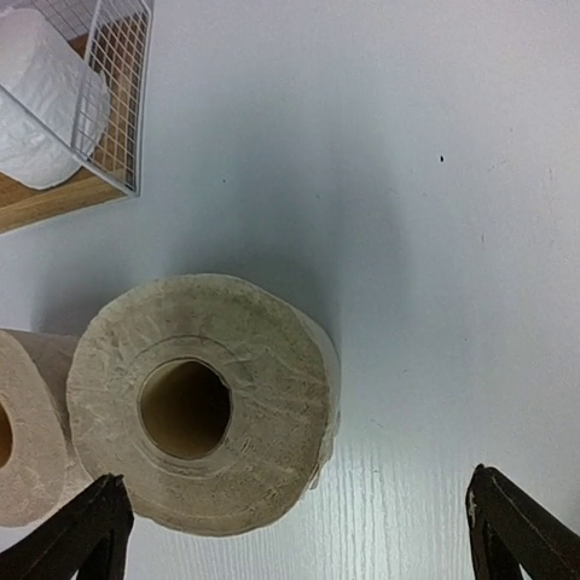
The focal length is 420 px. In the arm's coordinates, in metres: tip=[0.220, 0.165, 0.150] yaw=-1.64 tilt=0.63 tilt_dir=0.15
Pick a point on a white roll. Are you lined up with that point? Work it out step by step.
White roll: at (15, 47)
Where the gripper would land if lowered straight down: (317, 455)
Offset right in the image ≈ -0.188 m
Offset up in the image ≈ 0.226 m
Image right, in the arm's axes = (cos(yaw), sin(yaw)) = (cos(-1.64), sin(-1.64)) = (-0.069, -0.998)
Image up, in the arm's axes = (-sin(yaw), cos(yaw)) = (0.998, -0.069)
Move = offset right · image right + offset up · image up = -0.188 · (-0.069, -0.998) + 0.226 · (0.998, -0.069) = (0.239, 0.172) m
New position = tip + move = (0.220, 0.165) + (0.239, 0.172) = (0.459, 0.337) m
Distance to move = √(0.239² + 0.172²) = 0.294 m
Lined up (within 0.02 m)? 0.294 ≥ 0.02, so no
